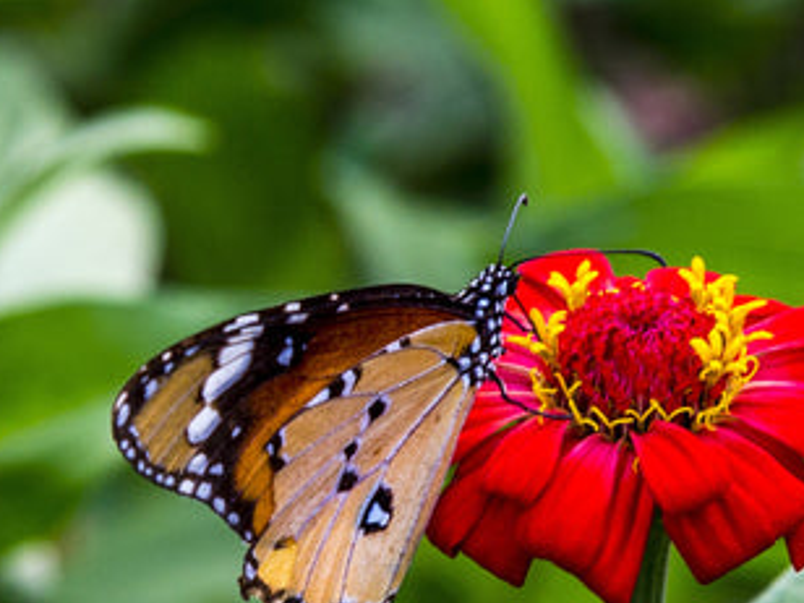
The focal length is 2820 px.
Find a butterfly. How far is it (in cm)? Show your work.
Location: (322, 432)
Edges: (212, 510), (515, 280)
Span in pixels = sqrt((515 - 212)^2 + (510 - 280)^2) = 380 px
True span: about 4.9 cm
Distance = focal length * true span / span in pixels = 2820 * 4.9 / 380 = 36.4 cm
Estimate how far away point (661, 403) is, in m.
0.345
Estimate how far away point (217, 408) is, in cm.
36.3
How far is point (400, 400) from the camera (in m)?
0.363
